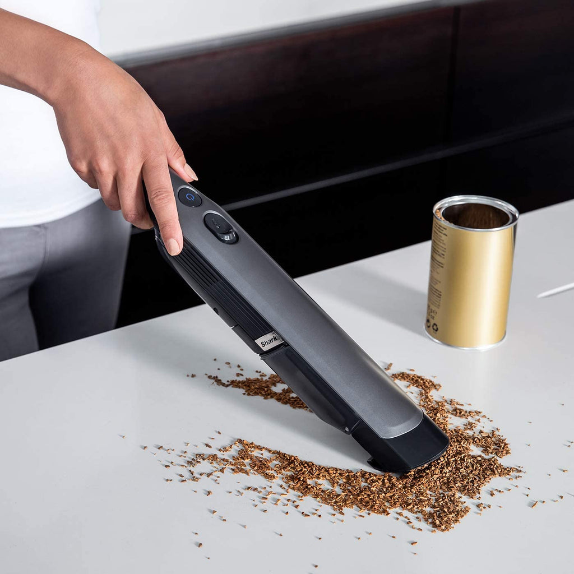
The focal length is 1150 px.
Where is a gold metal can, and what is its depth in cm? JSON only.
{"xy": [471, 271], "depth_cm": 100.8}
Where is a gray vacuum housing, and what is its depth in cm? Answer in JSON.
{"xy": [296, 337], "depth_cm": 91.1}
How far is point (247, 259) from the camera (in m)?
0.926
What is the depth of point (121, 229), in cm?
129.3
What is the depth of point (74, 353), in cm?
103.9
